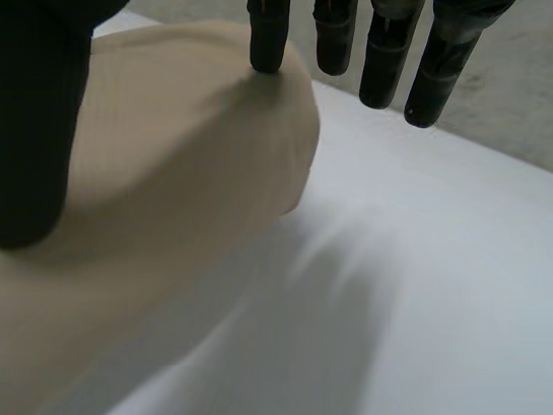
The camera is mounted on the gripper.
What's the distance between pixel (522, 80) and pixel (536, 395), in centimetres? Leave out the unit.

41.6

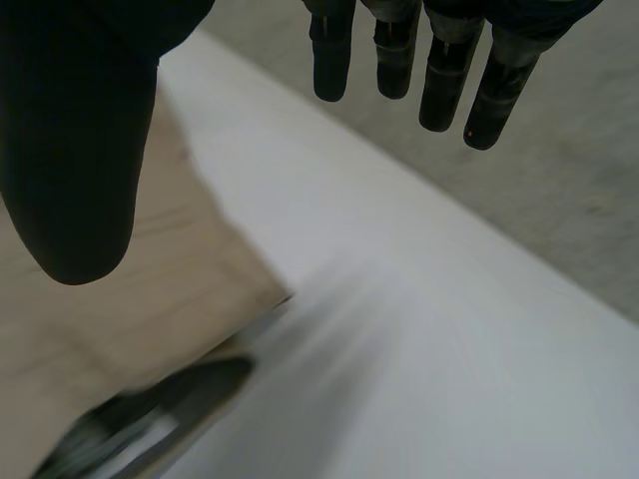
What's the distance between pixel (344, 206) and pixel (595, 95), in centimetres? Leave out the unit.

37.3

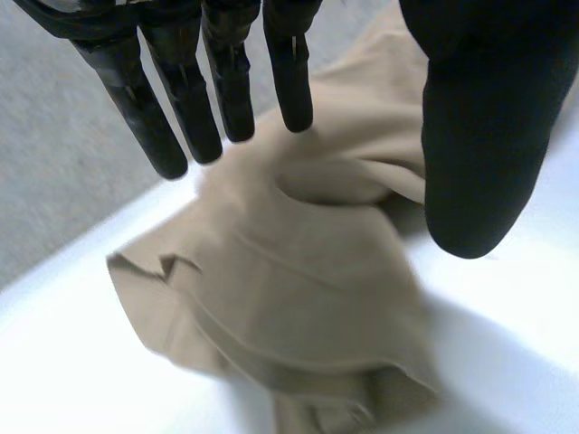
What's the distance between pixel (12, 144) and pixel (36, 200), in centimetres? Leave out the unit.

9.1

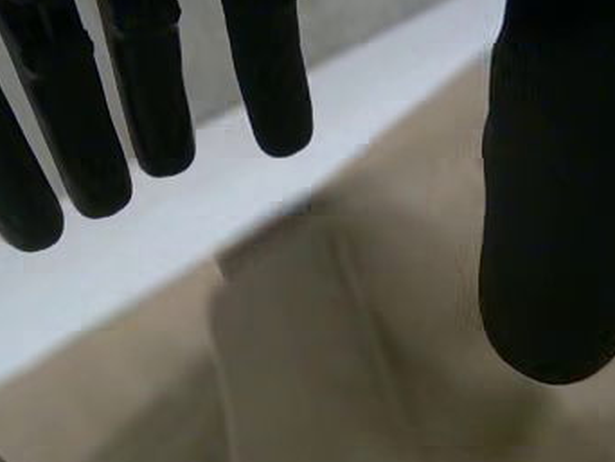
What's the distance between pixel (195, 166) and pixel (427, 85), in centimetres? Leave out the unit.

19.8

